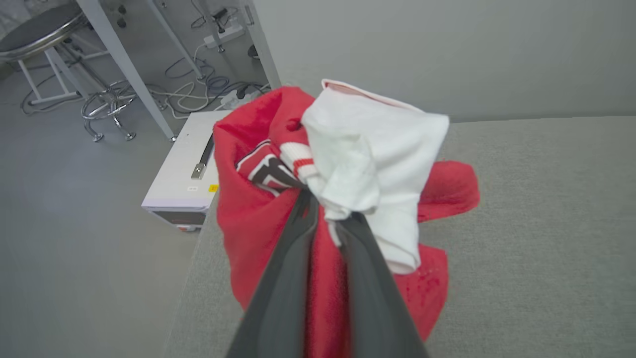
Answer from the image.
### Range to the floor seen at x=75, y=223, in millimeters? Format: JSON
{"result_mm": 836}

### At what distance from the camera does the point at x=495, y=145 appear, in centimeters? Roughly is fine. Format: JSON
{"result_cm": 30}

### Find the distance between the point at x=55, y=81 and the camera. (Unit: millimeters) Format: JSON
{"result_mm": 1414}

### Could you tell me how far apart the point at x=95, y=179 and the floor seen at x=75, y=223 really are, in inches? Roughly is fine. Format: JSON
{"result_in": 8}

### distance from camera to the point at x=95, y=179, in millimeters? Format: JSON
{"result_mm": 942}

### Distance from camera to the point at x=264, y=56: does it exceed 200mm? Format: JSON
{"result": true}

